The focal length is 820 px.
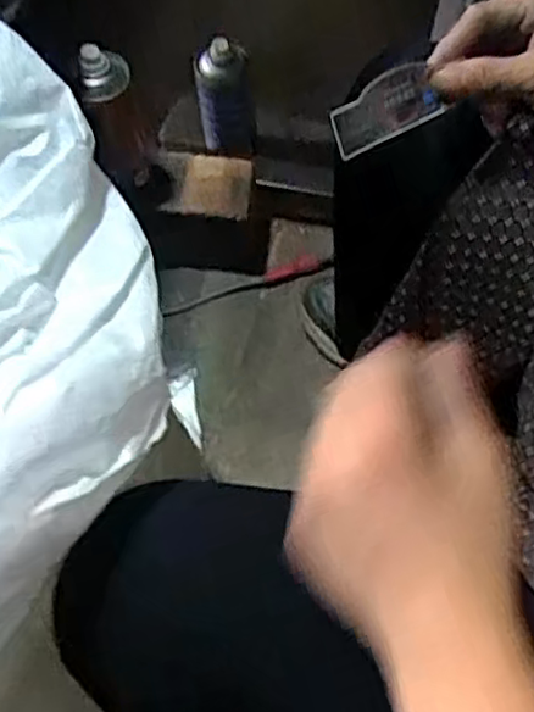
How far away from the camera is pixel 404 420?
302 millimetres

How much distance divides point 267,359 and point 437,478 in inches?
25.16

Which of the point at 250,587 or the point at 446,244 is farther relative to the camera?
the point at 446,244

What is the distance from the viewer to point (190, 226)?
0.90 metres

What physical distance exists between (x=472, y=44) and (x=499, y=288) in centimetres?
14.7

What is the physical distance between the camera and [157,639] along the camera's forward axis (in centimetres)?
38.2

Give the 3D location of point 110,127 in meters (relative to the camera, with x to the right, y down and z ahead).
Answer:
(-0.277, -0.409, 1.501)

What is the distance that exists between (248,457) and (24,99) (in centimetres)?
50.5

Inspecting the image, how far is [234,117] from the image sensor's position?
38.03 inches

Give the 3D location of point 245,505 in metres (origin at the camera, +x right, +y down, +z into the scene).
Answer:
(-0.010, 0.077, 0.426)

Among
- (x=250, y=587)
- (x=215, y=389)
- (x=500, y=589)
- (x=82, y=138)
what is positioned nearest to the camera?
(x=500, y=589)

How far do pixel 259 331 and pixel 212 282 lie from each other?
79mm

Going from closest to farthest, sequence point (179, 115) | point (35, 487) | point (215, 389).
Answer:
point (35, 487) < point (215, 389) < point (179, 115)

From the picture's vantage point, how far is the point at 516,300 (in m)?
0.49

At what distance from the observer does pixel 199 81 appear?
0.91 metres

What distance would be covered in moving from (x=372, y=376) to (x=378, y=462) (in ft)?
0.12

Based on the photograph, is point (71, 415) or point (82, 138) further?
point (82, 138)

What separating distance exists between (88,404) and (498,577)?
18.7cm

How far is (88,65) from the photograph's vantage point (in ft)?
2.43

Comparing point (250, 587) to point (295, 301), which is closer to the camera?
point (250, 587)

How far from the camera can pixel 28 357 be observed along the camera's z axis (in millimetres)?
390

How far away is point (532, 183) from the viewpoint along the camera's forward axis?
18.05 inches

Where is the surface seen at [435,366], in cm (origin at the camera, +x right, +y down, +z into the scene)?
(6.9, 0.4, 32.9)
